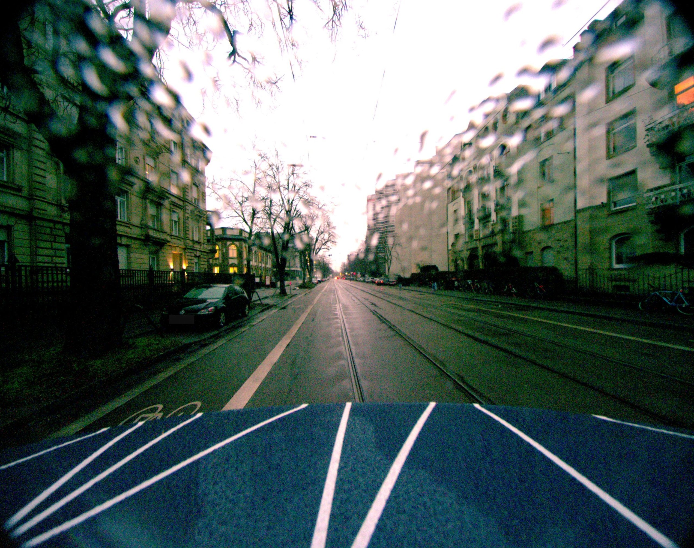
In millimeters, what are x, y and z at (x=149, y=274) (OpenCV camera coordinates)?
(-9432, 50, 11918)

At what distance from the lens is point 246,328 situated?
29.6ft

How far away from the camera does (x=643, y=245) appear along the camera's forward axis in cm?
1383

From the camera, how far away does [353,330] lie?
7676mm

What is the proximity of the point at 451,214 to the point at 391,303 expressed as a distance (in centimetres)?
2721

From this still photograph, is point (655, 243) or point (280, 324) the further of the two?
point (655, 243)

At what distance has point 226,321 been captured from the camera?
8754 mm

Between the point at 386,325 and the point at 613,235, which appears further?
the point at 613,235

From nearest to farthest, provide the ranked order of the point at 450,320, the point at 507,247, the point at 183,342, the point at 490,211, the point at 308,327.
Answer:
the point at 183,342, the point at 308,327, the point at 450,320, the point at 507,247, the point at 490,211

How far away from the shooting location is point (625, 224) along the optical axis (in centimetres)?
1470

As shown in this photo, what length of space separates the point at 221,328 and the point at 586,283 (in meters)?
22.1

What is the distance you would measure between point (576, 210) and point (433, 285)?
478 inches

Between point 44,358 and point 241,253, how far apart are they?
37201 mm

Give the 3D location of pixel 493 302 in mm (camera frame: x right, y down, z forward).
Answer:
(8185, 1622, 13821)

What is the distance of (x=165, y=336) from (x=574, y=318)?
14035 mm

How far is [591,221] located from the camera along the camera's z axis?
16461mm

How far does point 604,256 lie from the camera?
52.1 ft

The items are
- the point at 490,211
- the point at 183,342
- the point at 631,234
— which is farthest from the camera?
the point at 490,211

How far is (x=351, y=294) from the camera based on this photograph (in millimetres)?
23326

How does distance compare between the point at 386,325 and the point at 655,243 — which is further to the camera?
the point at 655,243

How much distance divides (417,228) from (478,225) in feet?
76.5

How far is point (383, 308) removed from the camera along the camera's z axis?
1276 cm

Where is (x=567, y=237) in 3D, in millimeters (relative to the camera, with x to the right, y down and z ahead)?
(16347, -2688, 18317)
